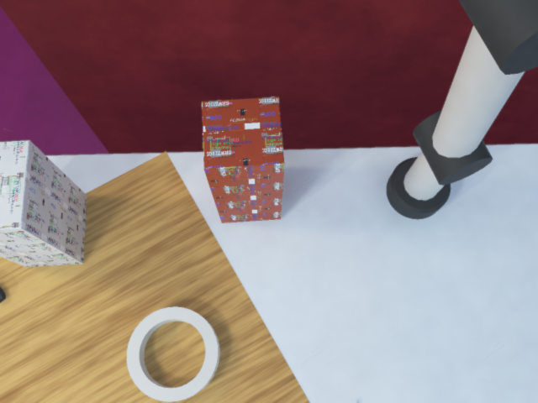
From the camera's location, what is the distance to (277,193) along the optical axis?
570 millimetres

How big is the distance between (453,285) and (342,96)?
540mm

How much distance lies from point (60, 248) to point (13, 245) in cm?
5.1

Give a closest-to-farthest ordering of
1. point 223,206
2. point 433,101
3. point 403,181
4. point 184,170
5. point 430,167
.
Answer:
1. point 430,167
2. point 223,206
3. point 403,181
4. point 184,170
5. point 433,101

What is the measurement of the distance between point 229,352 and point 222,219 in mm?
160

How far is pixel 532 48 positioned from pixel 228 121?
11.11 inches

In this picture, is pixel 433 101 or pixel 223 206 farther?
pixel 433 101

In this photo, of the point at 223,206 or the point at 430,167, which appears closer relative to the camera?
the point at 430,167

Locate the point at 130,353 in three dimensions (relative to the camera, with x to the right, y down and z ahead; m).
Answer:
(-0.158, 0.173, 0.596)

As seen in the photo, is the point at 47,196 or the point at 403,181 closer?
the point at 47,196

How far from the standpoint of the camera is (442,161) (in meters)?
0.518

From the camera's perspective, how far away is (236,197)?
0.574 metres

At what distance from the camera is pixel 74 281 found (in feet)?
2.117

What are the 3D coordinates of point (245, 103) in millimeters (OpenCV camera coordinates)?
(-23, -96, 510)

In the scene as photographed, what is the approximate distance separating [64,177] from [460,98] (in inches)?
17.22

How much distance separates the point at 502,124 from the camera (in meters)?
1.214

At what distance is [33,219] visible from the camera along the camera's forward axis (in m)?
0.516

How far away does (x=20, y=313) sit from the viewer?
63.4 cm

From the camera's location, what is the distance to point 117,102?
107.1 cm

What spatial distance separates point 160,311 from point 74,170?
0.756 ft

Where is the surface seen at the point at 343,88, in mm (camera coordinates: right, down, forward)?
(148, -225, 1040)

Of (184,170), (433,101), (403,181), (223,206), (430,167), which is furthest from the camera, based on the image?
(433,101)

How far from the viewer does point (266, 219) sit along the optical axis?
0.665 metres
